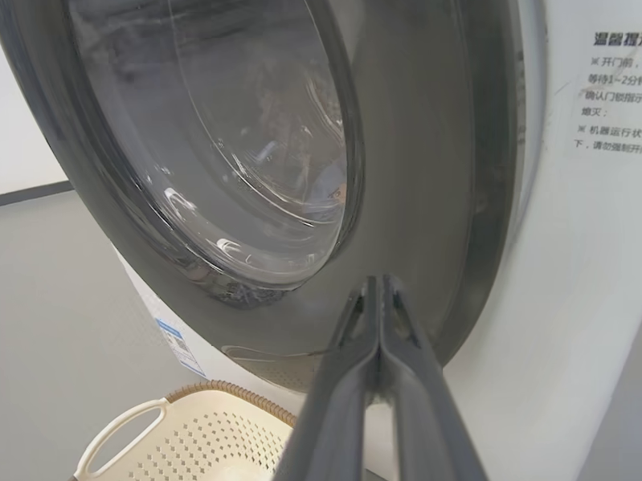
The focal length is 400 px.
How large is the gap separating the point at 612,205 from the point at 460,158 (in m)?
0.076

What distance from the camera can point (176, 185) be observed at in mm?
373

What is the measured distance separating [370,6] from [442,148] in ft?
0.177

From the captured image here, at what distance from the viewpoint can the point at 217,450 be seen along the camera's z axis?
0.524 m

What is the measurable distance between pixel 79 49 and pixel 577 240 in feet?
1.235

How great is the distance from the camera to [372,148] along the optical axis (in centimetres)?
15.6

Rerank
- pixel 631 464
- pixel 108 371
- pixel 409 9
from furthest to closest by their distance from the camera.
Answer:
pixel 108 371 → pixel 631 464 → pixel 409 9

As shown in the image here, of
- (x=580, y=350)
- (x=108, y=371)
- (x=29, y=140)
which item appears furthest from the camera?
(x=29, y=140)

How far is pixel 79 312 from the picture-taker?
33.98 inches

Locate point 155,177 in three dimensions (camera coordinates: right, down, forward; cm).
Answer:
(-15.1, -5.9, 37.2)

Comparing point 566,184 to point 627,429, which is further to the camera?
point 627,429

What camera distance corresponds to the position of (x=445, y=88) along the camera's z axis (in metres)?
0.122

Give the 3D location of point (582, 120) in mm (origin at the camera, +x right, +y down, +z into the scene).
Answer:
(101, -46, 140)

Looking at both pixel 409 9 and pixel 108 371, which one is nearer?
pixel 409 9

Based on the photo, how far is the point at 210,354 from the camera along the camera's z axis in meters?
0.550

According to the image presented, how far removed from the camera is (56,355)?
2.510 ft

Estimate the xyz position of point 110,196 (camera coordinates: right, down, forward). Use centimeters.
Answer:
(-18.7, -4.0, 36.8)

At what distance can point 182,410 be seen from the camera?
484mm

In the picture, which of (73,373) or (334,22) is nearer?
(334,22)

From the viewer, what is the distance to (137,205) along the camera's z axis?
370 mm

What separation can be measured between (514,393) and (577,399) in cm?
3.8

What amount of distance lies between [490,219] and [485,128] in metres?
0.034

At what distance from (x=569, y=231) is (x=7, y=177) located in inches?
70.70
